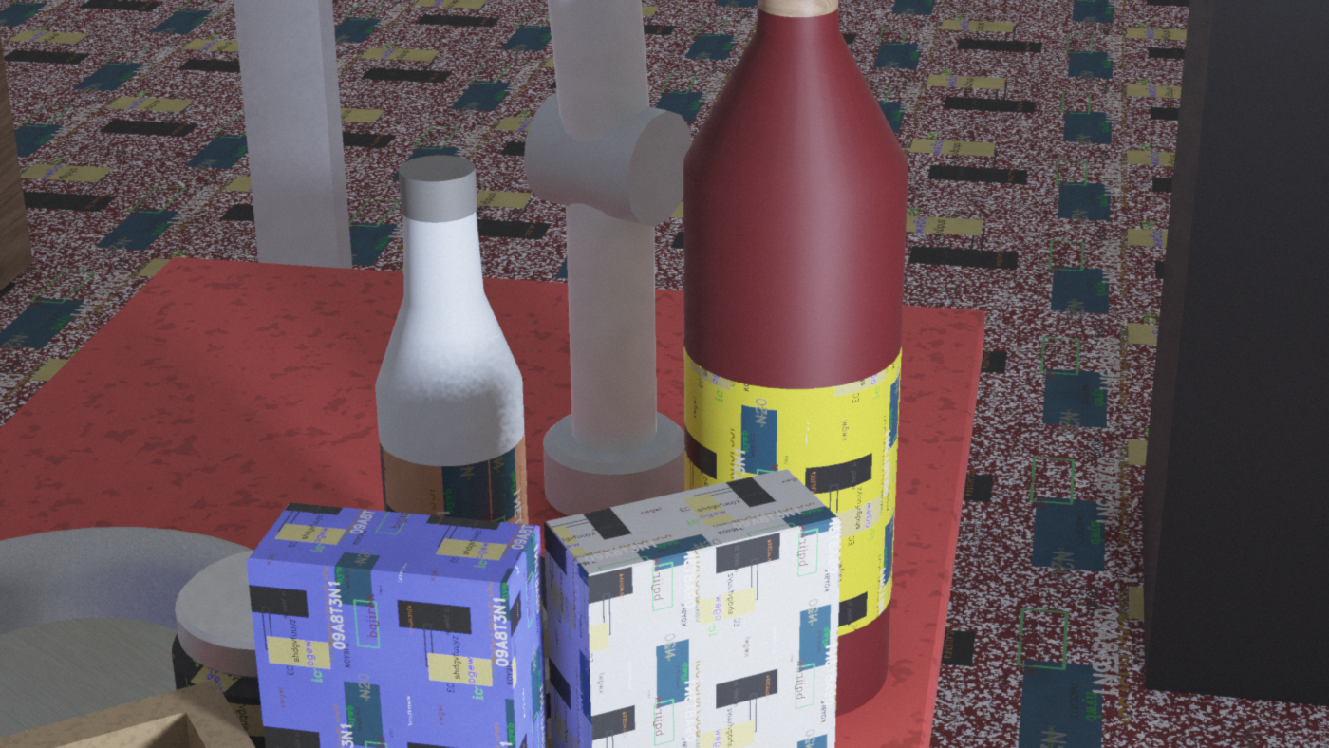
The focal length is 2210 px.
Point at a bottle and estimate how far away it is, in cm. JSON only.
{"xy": [801, 302], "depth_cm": 84.3}
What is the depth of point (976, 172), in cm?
325.2
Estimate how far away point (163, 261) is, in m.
2.970
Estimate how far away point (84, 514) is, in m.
1.093
